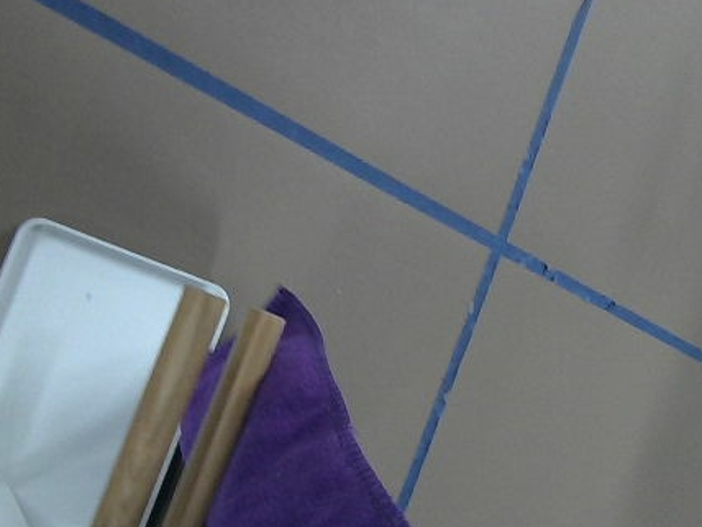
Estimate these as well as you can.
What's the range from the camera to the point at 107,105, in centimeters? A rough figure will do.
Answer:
Its depth is about 35 cm.
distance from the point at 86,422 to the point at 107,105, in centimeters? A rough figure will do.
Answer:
That's roughly 15 cm.
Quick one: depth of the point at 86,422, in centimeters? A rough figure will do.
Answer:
It's roughly 36 cm from the lens.
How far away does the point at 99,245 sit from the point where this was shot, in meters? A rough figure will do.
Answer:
Estimated at 0.35 m.
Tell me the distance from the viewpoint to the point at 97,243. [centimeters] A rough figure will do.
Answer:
It's roughly 35 cm from the lens.
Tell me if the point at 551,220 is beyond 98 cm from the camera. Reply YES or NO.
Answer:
NO
